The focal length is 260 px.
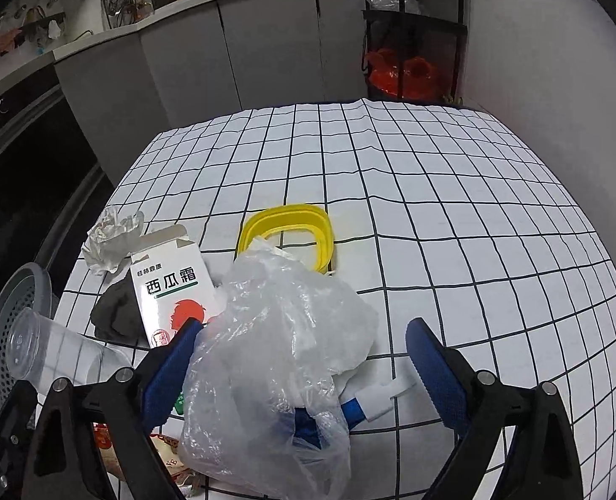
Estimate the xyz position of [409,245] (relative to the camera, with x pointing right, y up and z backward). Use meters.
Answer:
(0.083, 0.004, -0.200)

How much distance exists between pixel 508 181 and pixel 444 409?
308 millimetres

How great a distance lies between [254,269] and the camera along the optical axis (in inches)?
5.42

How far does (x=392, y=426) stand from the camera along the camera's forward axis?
0.121 meters

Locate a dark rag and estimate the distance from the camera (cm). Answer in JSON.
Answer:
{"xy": [116, 310], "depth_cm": 14.4}

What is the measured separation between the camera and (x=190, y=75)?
2.644 ft

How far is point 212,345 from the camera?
0.339 ft

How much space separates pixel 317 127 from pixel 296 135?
0.112 ft

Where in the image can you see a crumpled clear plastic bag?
[277, 364]

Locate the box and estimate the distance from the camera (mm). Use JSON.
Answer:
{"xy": [171, 280], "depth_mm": 143}

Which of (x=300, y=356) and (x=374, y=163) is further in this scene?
(x=374, y=163)

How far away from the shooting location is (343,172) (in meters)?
0.266

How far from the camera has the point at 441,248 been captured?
0.196 m

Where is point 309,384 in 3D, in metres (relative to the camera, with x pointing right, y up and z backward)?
(0.001, -0.063, -0.110)

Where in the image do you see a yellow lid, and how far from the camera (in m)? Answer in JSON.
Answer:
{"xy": [294, 229], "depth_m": 0.222}

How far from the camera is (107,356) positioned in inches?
6.28

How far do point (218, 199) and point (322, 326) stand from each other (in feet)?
0.646

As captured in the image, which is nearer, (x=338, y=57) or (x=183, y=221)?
(x=183, y=221)

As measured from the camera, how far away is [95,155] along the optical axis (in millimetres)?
537

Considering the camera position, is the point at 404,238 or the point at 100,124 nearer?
the point at 404,238

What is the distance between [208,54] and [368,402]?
1.139 meters
